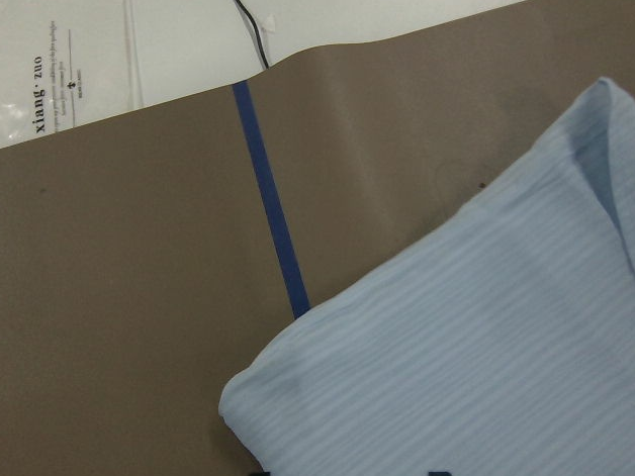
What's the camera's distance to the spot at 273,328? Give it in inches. about 10.1 in
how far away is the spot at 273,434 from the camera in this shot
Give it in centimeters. about 23.7 cm
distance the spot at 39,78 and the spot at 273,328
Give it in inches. about 14.2 in
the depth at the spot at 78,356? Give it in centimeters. about 25.7 cm
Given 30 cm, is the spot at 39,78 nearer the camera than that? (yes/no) no
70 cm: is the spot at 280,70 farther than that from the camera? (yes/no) no
